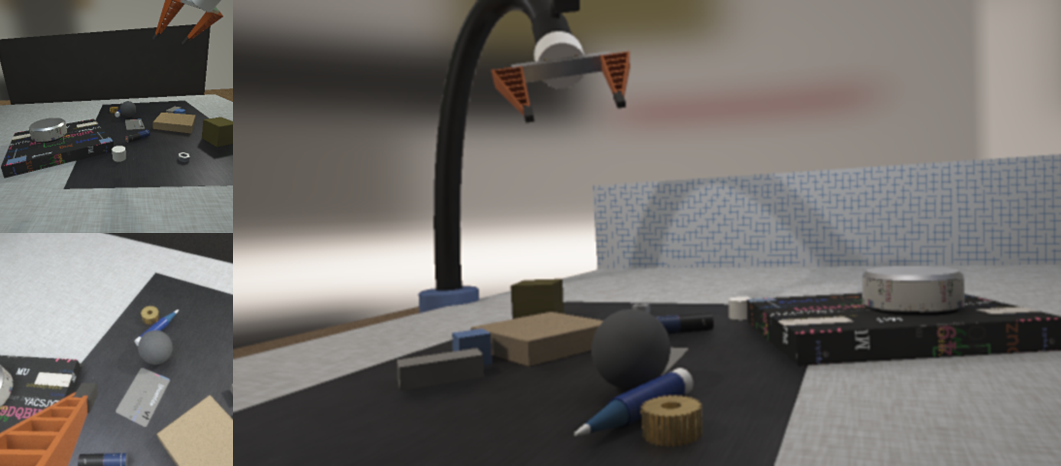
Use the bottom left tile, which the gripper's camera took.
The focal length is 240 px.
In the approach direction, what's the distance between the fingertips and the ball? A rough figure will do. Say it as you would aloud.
Twenty-three centimetres.
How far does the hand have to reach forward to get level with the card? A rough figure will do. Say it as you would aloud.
Twenty-three centimetres.
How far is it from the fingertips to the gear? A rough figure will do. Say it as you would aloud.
Thirty-three centimetres.
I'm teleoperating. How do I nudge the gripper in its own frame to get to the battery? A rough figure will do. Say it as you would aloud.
Seven centimetres to the left, sixteen centimetres down, fifteen centimetres forward.
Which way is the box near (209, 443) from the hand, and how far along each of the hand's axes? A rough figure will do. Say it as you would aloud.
Seven centimetres to the right, fourteen centimetres down, fifteen centimetres forward.
